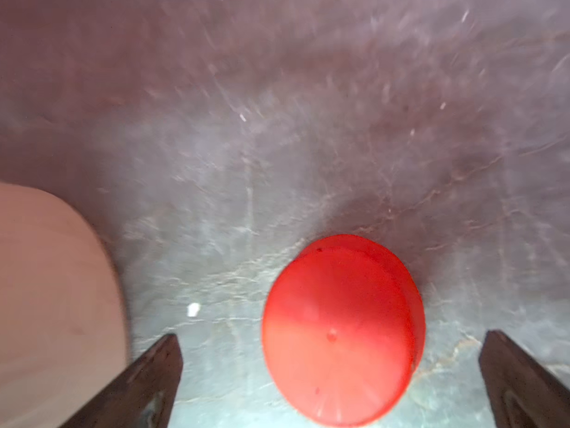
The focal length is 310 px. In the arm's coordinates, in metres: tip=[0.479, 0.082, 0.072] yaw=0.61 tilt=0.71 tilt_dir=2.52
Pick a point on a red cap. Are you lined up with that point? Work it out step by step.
Red cap: pixel (341, 333)
Spot straight below the gripper: (350, 330)
Gap right in the image ≈ -0.003 m
Gap up in the image ≈ -0.001 m
Image right, in the arm's axes = (cos(yaw), sin(yaw)) = (cos(0.61), sin(0.61)) = (0.820, 0.573)
Image up, in the arm's axes = (-sin(yaw), cos(yaw)) = (-0.573, 0.820)
Move = gap right × image right + gap up × image up = -0.003 × (0.820, 0.573) + (-0.001) × (-0.573, 0.820) = (-0.002, -0.003) m
Target = tip + move = (0.479, 0.082) + (-0.002, -0.003) = (0.477, 0.079) m
Distance to move = √((-0.002)² + (-0.003)²) = 0.004 m
Lined up (within 0.02 m)? 0.004 < 0.02, so yes
